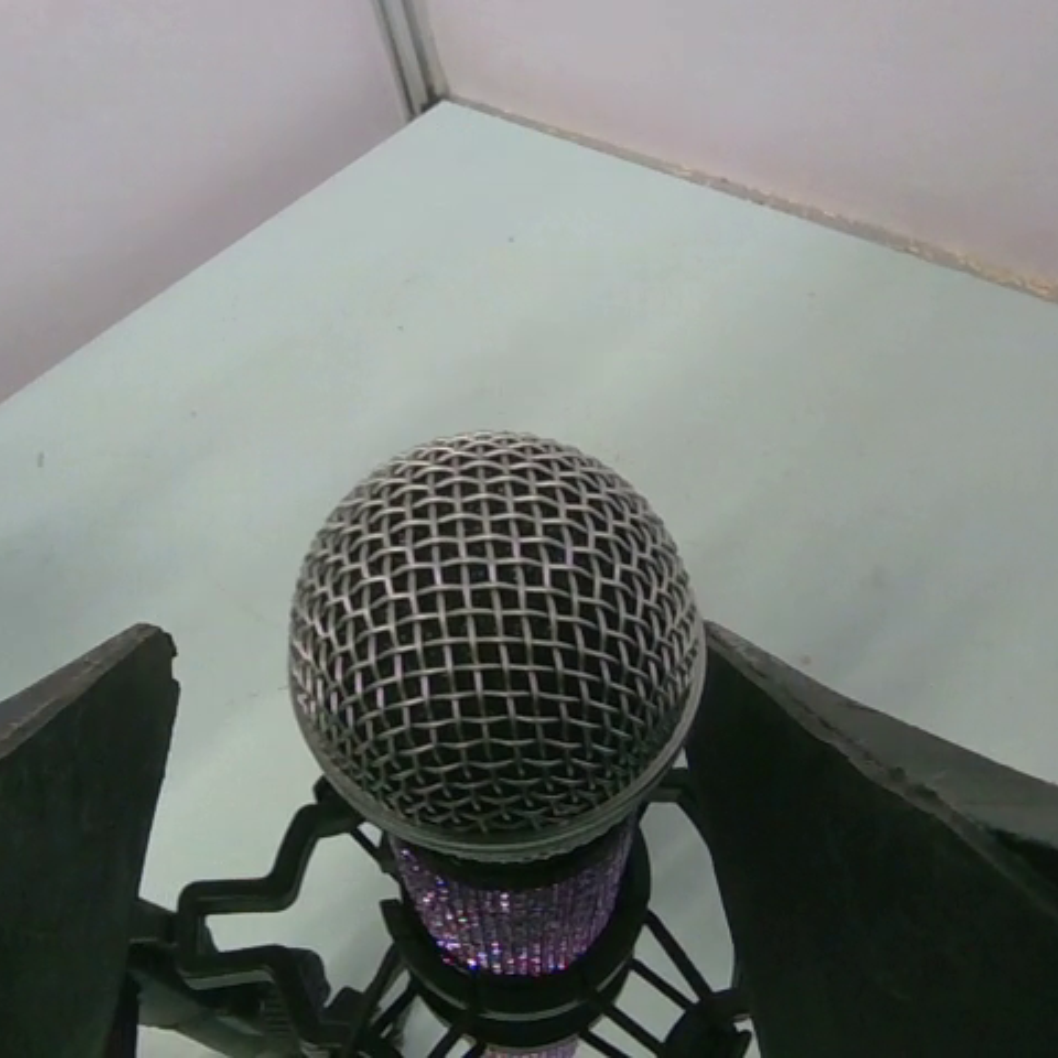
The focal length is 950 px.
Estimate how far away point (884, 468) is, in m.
0.441
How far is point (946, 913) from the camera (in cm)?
7.3
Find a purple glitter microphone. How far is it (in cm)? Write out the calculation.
Location: (492, 618)
Opposite edges: (347, 797), (688, 582)
Apparent span = √((688 − 347)² + (797 − 582)²) = 403 px
True span ≈ 4.6 cm
Distance = focal length × true span / apparent span = 950 × 4.6 / 403 = 10.8 cm
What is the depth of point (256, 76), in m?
0.730
